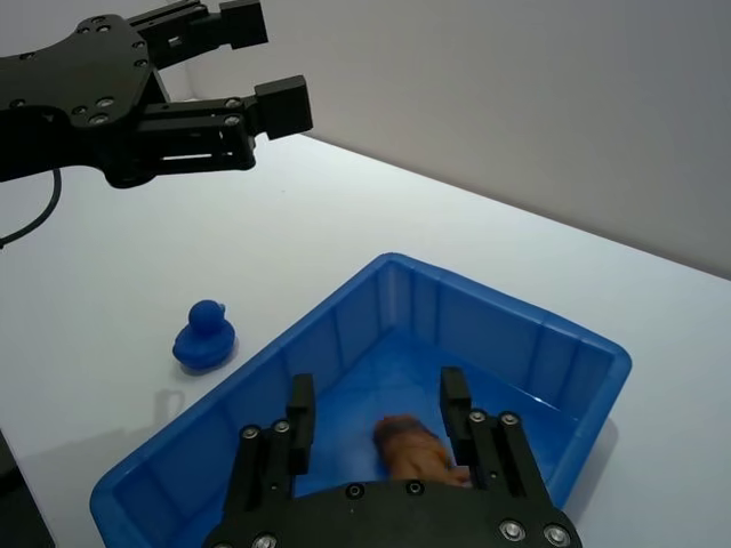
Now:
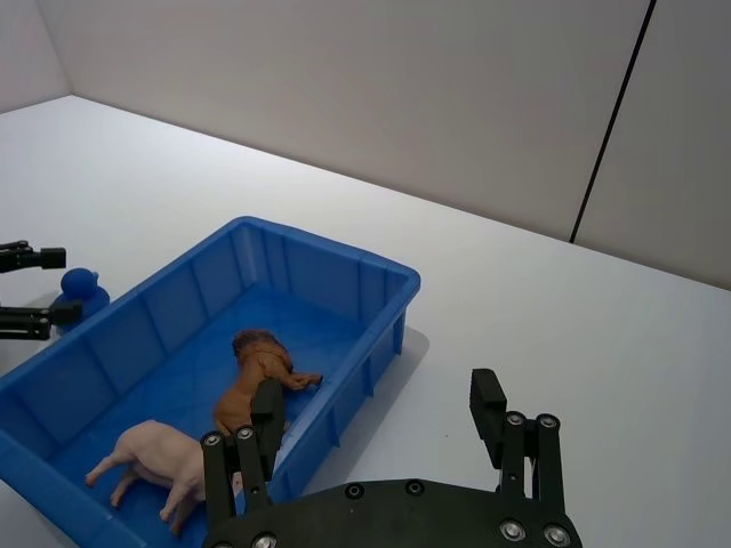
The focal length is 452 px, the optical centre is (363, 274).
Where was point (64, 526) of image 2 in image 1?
out of view
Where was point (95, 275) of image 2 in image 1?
[222, 308]
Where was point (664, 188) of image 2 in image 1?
out of view
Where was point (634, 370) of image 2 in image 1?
out of view
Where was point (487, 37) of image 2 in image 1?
[712, 34]
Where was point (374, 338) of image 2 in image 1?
[584, 448]
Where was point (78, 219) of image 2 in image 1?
[200, 233]
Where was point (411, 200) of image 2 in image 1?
[567, 231]
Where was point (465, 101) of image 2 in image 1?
[661, 117]
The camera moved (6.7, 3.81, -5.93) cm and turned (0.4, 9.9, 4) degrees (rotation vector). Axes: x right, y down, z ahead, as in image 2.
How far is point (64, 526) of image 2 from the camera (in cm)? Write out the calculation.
In image 1: out of view, so can't triangulate
Estimated depth ≈ 20.1 cm
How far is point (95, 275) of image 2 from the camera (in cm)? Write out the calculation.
In image 1: (222, 308)
Lens distortion: small
Without the rotation = (222, 308) rotated by (-0.4, -9.9, -4) degrees = (134, 327)
Shift in y = 327 − 275 = 52 px
Pixels from centre = 327 − 274 = 53 px
Depth = (focal length × move down − pixels from centre × move ahead) ÷ shift = (452 × 3.81 − 53 × (-5.93)) ÷ 52 = (1722.12 − (-314.29)) ÷ 52 = 2036.41 ÷ 52 = 39.2 cm
